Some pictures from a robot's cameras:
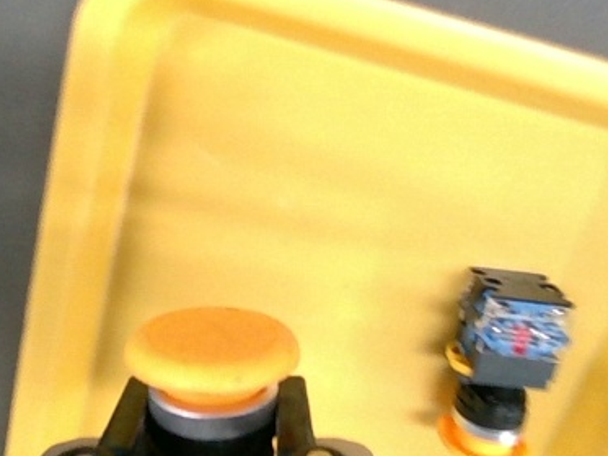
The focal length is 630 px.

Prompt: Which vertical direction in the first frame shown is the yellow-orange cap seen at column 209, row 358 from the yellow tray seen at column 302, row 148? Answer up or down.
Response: down

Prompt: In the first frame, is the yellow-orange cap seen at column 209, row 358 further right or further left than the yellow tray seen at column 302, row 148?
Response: left

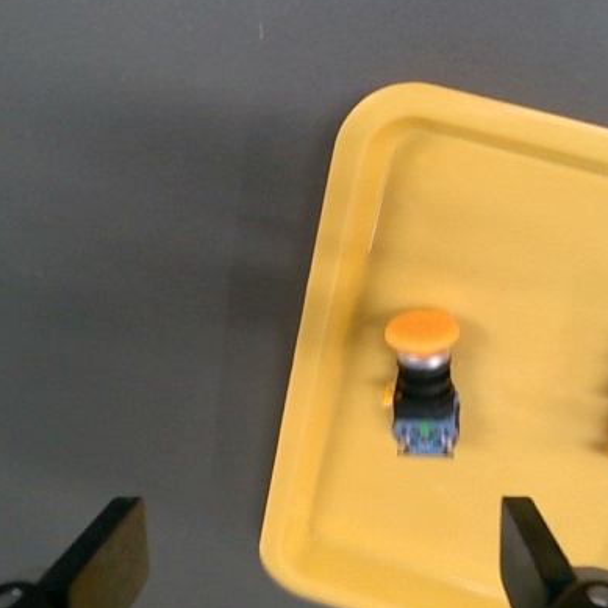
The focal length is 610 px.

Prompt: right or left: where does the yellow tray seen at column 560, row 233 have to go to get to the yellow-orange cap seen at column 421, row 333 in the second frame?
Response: left

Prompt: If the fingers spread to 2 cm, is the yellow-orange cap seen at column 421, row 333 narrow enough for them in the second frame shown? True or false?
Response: false

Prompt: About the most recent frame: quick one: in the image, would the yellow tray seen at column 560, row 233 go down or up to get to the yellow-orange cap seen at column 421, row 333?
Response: down

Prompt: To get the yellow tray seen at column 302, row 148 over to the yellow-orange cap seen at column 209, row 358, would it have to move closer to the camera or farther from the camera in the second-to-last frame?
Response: closer

